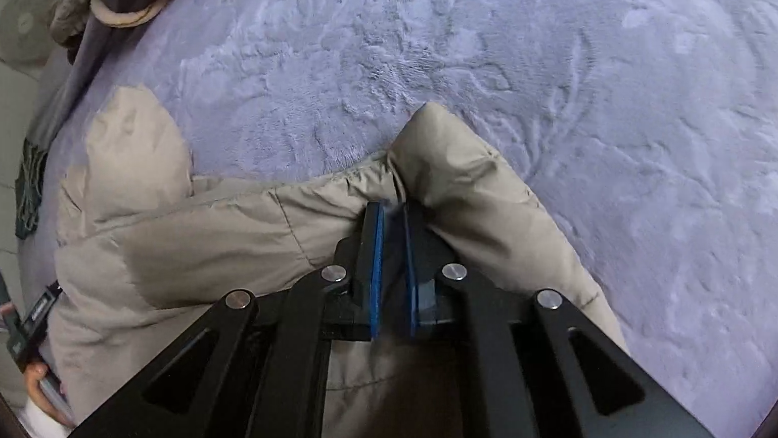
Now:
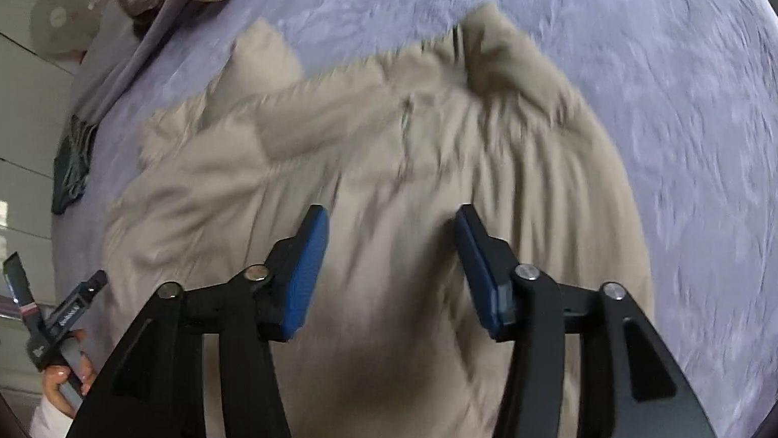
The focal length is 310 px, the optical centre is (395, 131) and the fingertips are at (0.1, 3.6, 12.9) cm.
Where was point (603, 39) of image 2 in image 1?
[652, 126]
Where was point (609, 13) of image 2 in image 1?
[663, 78]
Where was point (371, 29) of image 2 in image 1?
[278, 91]
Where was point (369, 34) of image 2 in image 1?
[275, 99]
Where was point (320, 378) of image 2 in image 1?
out of view
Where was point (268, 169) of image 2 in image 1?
[151, 308]
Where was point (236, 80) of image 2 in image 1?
[96, 185]
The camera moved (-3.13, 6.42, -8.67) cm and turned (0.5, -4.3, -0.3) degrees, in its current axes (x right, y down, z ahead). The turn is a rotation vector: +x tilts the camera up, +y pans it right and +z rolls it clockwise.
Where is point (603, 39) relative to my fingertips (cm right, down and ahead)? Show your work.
In image 1: (652, 126)
Lens distortion: too large to triangulate
Depth by eye ≈ 17.2 cm
Right of the camera ≈ 14.4 cm
Down from the camera ≈ -6.4 cm
From the fingertips = (right, down, depth) - fingertips = (14.4, -6.4, 17.2) - (0.1, 3.6, 12.9) = (14.3, -10.0, 4.3) cm
Between the fingers? no
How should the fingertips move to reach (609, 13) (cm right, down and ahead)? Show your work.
In image 1: (663, 78)
Lens distortion: significant, but it mostly cancels in the depth
Without the rotation = (663, 78) rotated by (-0.5, 4.3, 0.3) degrees = (706, 79)
Disparity in x = 706 - 609 = 97 px
Pixels from centre = 706 - 395 = 311 px
Depth = (focal length * move right - pixels from centre * move ahead) / disparity = (310 * (-3.13) - 311 * (-8.67)) / 97 = (-970.3 - (-2696.37)) / 97 = 1726.07 / 97 = 17.8 cm
Right of the camera ≈ 16.0 cm
Down from the camera ≈ -8.8 cm
From the fingertips = (right, down, depth) - fingertips = (16.0, -8.8, 17.8) - (0.1, 3.6, 12.9) = (15.9, -12.4, 4.9) cm
Between the fingers? no
